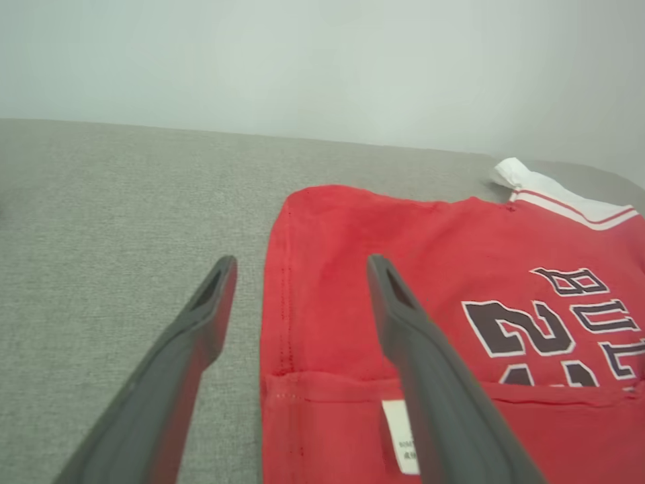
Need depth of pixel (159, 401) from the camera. ~2.3 inches
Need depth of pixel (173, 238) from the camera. ~8.9 inches
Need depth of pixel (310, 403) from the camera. ~6.2 inches
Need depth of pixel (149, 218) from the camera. ~9.3 inches
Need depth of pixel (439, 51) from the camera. ~21.2 inches
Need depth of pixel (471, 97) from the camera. ~23.7 inches
